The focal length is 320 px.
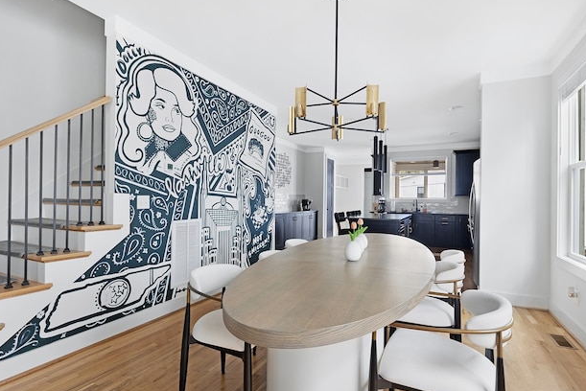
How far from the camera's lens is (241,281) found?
1.50 m

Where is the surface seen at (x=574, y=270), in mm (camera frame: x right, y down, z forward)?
(2479, 665, 2801)

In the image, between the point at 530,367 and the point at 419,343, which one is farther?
the point at 530,367

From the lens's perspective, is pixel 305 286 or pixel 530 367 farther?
pixel 530 367

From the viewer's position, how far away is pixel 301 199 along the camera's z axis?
901 centimetres

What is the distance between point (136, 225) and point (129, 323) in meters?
0.87

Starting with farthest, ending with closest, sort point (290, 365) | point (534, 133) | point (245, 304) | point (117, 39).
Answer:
point (534, 133) > point (117, 39) > point (290, 365) > point (245, 304)

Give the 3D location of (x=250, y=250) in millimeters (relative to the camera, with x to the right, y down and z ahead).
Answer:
(-596, 782, 4559)

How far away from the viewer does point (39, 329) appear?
225cm

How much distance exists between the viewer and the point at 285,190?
8.30 metres

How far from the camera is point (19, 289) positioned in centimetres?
213

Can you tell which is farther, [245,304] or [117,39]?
[117,39]

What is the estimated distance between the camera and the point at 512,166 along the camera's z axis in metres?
3.64

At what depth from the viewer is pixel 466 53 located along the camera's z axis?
3334 mm

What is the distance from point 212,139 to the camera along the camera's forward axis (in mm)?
3823

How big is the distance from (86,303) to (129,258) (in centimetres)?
47

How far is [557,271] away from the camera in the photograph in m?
3.23

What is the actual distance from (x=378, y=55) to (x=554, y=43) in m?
1.65

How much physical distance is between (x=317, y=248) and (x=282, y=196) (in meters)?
5.73

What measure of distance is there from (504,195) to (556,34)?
1.64 m

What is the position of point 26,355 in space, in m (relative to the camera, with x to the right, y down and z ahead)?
(-1.79, 1.07, 2.18)

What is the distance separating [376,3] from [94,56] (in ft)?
10.3

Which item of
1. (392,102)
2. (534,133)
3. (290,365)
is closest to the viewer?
(290,365)
